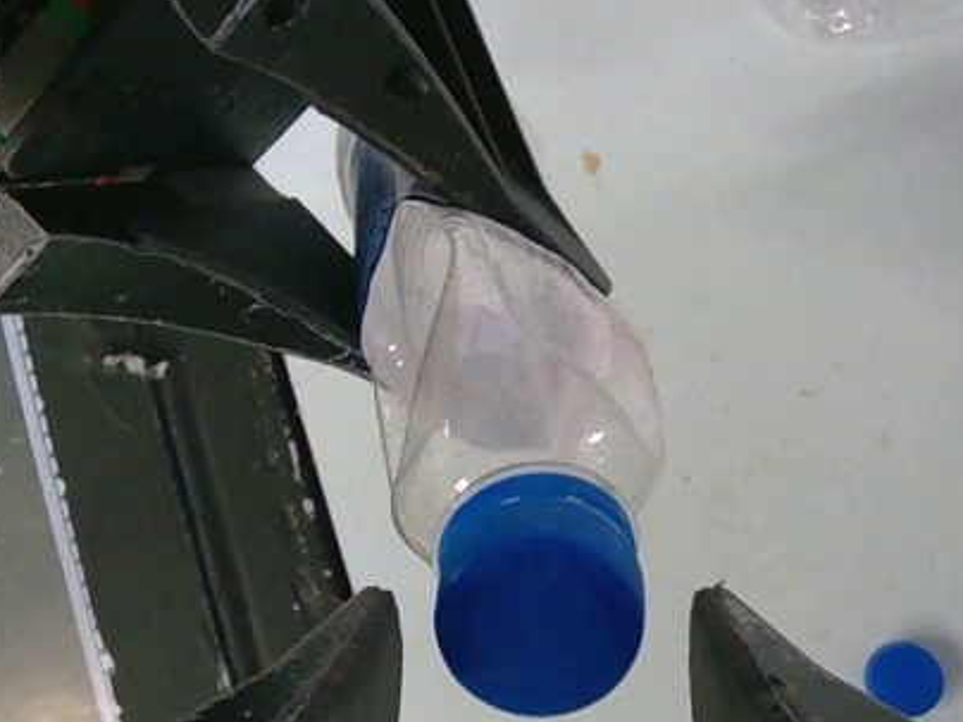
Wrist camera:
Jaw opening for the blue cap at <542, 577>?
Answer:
Approx. 2.8 cm
